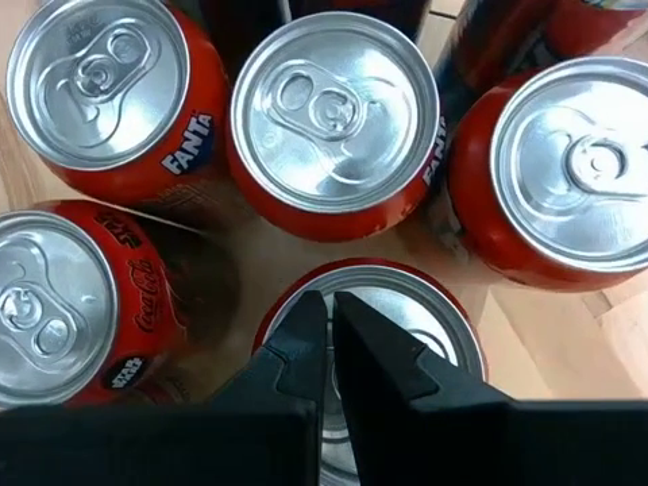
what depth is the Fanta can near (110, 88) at Approximately 117 mm.
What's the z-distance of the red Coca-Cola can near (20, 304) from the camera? Approximately 112 mm.
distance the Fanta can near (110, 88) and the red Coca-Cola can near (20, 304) Approximately 64 mm.
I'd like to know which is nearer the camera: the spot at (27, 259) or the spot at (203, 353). The spot at (27, 259).
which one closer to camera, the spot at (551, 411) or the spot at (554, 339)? The spot at (551, 411).
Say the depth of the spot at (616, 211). Approximately 112 mm.
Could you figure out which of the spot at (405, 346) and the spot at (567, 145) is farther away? The spot at (567, 145).
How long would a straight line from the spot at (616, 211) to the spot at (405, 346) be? Approximately 73 mm.
